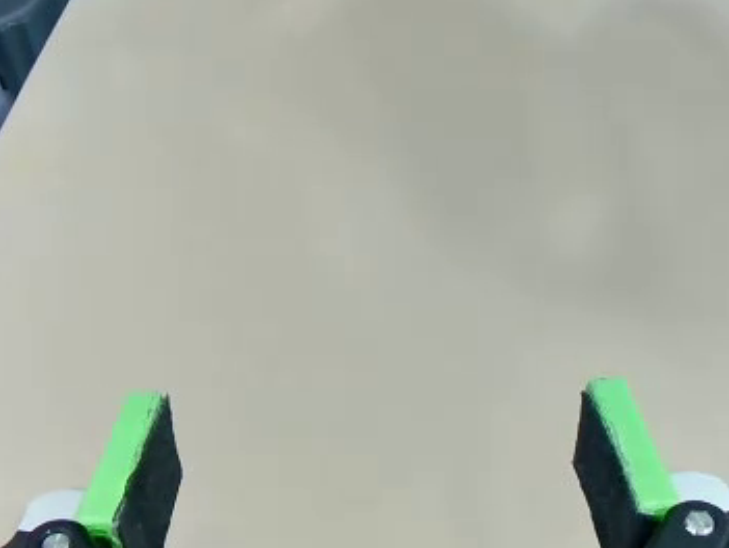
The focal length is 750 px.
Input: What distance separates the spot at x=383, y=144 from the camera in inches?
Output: 18 in.
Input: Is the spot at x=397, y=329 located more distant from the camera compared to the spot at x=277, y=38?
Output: No.
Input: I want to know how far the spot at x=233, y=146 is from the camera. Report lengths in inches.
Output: 18 in.
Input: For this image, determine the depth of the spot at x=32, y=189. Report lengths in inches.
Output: 17 in.
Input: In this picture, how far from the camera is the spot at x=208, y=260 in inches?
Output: 16 in.
